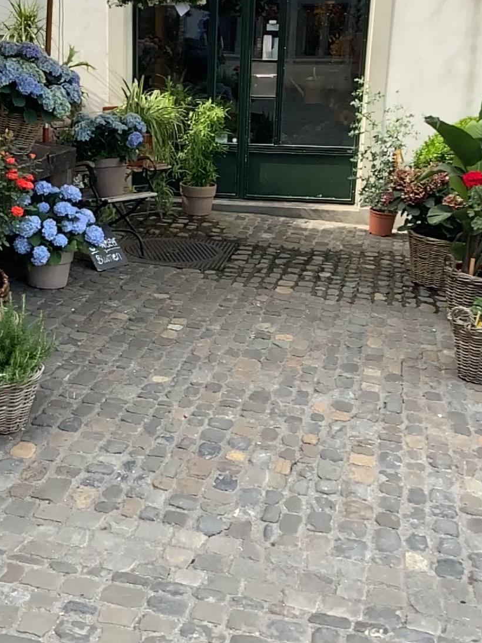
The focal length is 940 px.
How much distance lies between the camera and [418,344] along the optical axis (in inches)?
192

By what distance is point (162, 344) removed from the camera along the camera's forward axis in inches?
180

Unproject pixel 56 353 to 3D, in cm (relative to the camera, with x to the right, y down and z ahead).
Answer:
(-86, 15, 436)

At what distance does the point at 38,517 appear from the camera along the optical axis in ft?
9.84

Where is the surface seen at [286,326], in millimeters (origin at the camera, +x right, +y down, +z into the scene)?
(234, 27, 4958)

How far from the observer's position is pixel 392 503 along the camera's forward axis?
3.31m

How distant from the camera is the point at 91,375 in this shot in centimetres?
414

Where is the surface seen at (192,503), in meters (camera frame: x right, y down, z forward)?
(-0.16, 0.61, 3.19)

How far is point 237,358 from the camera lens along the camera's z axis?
449 centimetres

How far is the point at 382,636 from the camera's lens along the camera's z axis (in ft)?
8.45

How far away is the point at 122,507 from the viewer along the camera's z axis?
311 centimetres

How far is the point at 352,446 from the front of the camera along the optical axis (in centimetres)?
372
